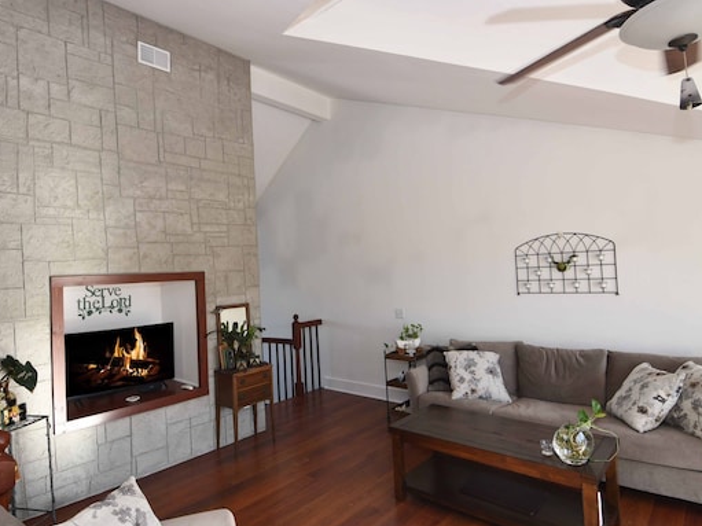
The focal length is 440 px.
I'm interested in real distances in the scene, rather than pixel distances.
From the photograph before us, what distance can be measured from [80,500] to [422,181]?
434 centimetres

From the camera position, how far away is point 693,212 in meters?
3.62

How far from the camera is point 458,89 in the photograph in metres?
3.87

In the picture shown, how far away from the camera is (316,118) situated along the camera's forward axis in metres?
5.64

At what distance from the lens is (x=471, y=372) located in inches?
156

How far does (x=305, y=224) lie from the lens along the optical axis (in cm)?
618

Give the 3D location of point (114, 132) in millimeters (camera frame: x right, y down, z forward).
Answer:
(-1901, -1049, 3388)

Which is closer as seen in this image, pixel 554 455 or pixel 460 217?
pixel 554 455

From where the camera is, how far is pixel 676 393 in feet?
10.1

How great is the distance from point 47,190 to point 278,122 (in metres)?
3.17

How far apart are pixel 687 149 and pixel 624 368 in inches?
70.2

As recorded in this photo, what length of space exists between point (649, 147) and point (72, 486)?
516 centimetres

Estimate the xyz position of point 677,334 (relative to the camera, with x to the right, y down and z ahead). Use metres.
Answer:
(2.60, 0.57, 3.70)

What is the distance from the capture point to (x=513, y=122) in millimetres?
4414

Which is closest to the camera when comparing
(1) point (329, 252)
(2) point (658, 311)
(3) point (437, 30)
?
(3) point (437, 30)

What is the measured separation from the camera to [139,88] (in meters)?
3.56

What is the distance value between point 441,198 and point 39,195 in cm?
378

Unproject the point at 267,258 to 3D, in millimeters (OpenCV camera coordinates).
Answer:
(-1312, -65, 6727)

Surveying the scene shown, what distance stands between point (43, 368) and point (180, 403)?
1.15 metres

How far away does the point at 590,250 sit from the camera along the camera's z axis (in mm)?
4088

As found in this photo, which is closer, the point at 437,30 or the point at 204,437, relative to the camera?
the point at 437,30

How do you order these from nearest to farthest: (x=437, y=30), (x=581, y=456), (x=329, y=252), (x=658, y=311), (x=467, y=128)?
(x=581, y=456), (x=437, y=30), (x=658, y=311), (x=467, y=128), (x=329, y=252)

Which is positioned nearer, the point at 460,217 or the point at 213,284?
the point at 213,284
